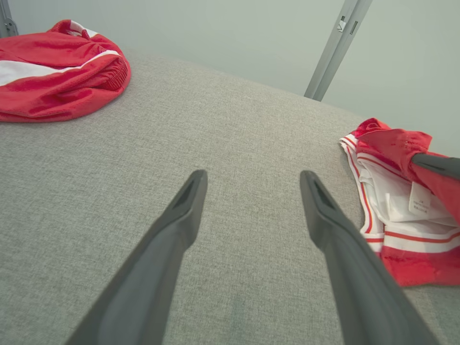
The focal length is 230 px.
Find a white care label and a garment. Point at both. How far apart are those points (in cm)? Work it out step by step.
White care label: pixel (419, 200), depth ≈ 22.8 cm
Garment: pixel (42, 77), depth ≈ 24.0 cm
Offset across the image ≈ 40.9 cm
Depth offset = 24.0 - 22.8 = 1.2 cm
Total distance = √(offset across the image² + depth offset²) = √(40.9² + 1.2²) = 40.9 cm
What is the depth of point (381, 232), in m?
0.22
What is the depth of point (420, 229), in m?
0.22
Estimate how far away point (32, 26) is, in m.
0.72
